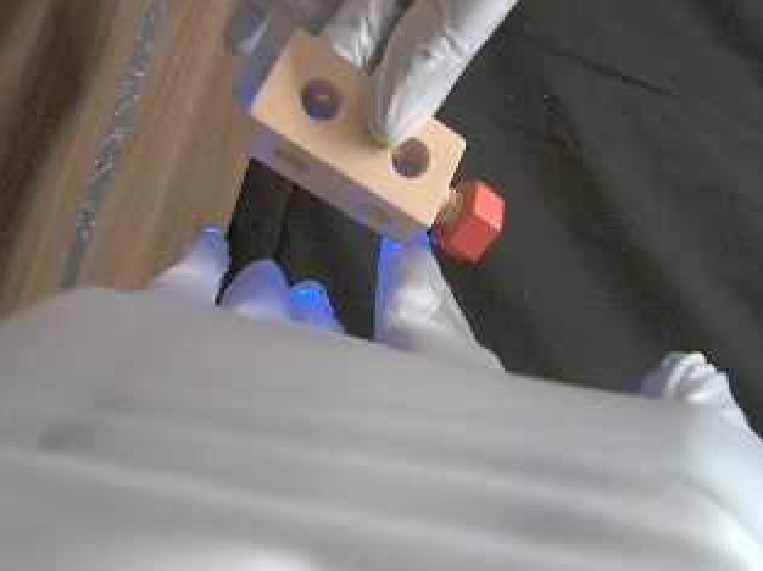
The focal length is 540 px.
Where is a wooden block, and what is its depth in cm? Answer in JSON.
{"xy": [383, 184], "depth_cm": 15.0}
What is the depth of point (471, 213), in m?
0.160
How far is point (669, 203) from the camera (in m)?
0.607
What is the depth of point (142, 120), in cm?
33.5
